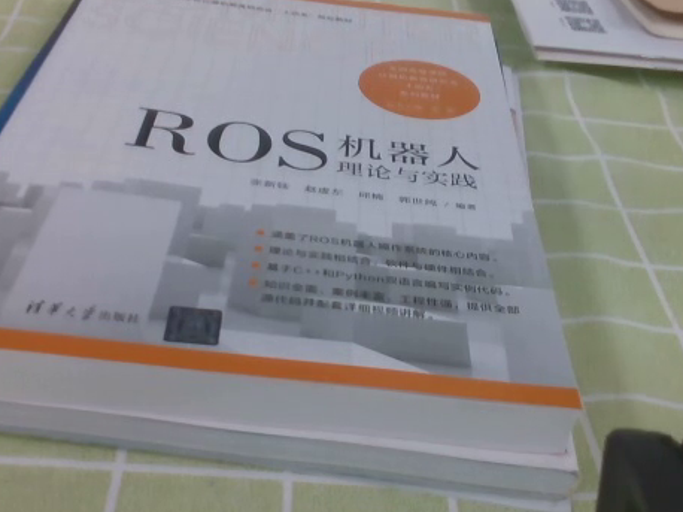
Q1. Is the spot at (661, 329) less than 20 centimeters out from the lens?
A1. No

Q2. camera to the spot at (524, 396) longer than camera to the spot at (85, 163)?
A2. No

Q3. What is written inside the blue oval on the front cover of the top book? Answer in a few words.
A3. The oval is orange, with small Chinese text.

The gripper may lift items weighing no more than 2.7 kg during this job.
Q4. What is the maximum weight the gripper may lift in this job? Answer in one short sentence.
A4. The gripper may lift at most 2.7 kg.

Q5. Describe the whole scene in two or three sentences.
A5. A thick paperback about ROS, with a grey and white cover and orange accents, lies on top of another book on a green cloth with a white grid pattern. Part of a white printed item with square codes shows at the top right, with a tan object resting on it. A dark, blurry shape sits at the bottom right corner.

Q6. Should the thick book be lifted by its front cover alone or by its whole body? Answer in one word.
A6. Body

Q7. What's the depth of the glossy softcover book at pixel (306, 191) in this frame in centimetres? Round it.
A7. 31 centimeters

